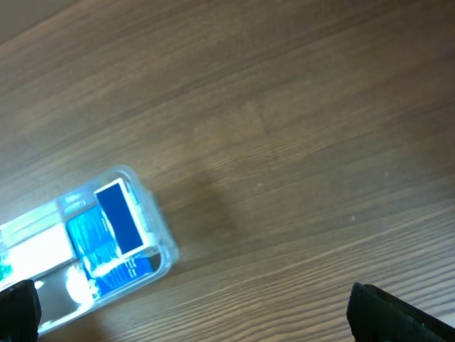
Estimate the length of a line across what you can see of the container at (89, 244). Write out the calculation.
True span: about 17.5 cm
Edges: (10, 221), (62, 324)
Apparent span = sqrt((62 - 10)^2 + (324 - 221)^2) = 115 px
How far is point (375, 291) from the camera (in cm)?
8.4
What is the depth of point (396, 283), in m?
0.374
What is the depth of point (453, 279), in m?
0.363
